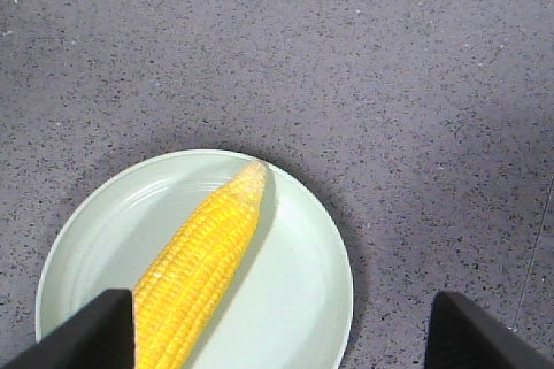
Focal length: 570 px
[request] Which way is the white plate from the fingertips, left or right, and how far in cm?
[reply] 0.8 centimeters left
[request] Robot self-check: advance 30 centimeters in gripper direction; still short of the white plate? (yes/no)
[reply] No
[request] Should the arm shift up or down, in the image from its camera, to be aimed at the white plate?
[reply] Down
